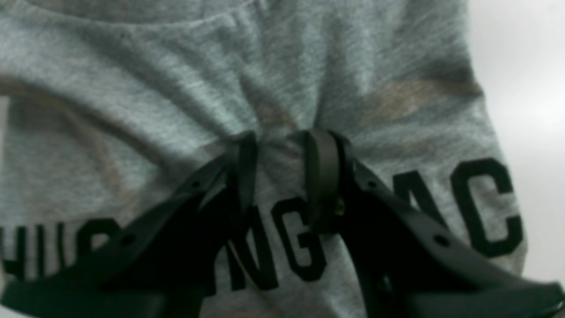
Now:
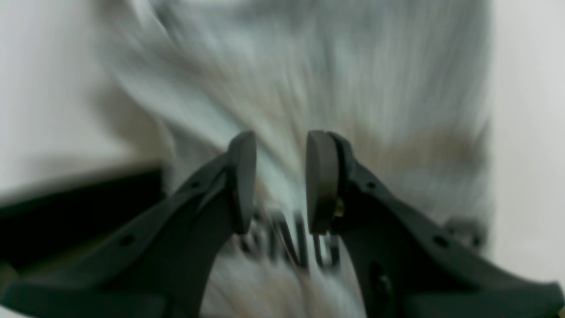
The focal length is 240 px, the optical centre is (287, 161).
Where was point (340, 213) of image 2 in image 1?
on the gripper
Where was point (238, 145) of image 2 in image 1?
on the gripper
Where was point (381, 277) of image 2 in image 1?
on the gripper
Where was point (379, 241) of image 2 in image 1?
on the gripper
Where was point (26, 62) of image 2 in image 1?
out of view
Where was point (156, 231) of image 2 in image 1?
on the gripper
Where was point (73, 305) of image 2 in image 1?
on the gripper
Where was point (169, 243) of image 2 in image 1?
on the gripper
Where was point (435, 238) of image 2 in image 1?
on the gripper
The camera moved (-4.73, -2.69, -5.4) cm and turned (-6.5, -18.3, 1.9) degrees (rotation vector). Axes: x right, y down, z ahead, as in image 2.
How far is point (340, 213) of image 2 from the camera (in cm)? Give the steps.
In image 1: it moves with the camera, so can't triangulate
Estimated depth ≈ 9.3 cm
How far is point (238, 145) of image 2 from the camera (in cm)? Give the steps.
In image 1: it moves with the camera, so can't triangulate
Estimated depth ≈ 9.7 cm
